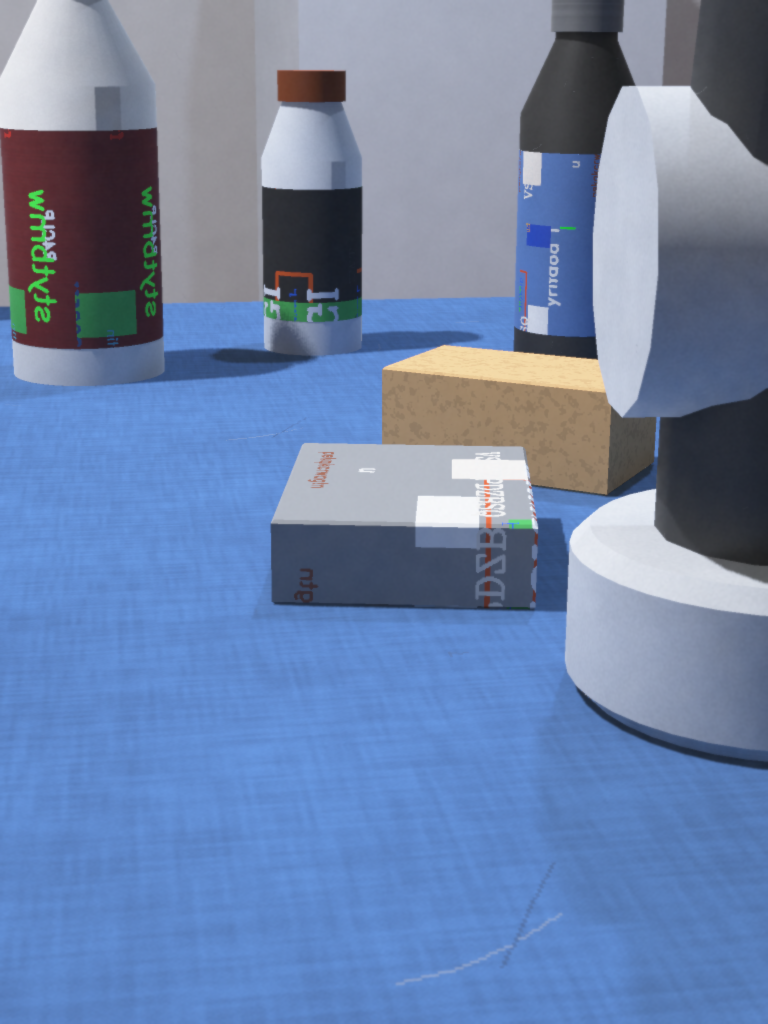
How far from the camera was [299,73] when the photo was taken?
0.688 m

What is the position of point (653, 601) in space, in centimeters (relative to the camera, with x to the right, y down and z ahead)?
(5.2, 1.7, 30.8)

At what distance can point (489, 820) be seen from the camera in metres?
0.285

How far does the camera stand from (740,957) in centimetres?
24.3

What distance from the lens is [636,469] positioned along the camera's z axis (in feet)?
1.688

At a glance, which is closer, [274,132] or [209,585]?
[209,585]

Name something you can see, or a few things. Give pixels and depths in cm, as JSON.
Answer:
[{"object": "box", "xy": [406, 527], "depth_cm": 38.7}]

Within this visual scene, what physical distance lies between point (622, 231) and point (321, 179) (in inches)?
15.48

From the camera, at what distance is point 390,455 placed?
451 mm

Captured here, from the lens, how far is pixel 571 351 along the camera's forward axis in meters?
0.680

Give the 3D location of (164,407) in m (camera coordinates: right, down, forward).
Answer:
(-0.083, -0.040, 0.610)

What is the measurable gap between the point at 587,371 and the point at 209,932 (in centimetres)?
29.9

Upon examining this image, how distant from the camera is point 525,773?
0.304 m

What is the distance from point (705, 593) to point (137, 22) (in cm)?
300.4

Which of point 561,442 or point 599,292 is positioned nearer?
point 599,292

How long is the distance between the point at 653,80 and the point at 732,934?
202.5cm

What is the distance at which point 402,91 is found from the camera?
2.095 metres

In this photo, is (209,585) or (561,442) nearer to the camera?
(209,585)
